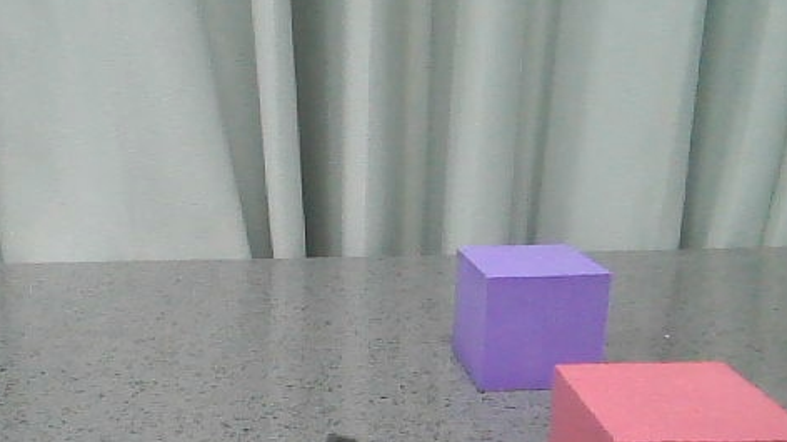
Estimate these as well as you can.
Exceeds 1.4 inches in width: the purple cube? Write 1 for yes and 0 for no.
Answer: 1
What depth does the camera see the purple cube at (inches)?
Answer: 15.5 inches
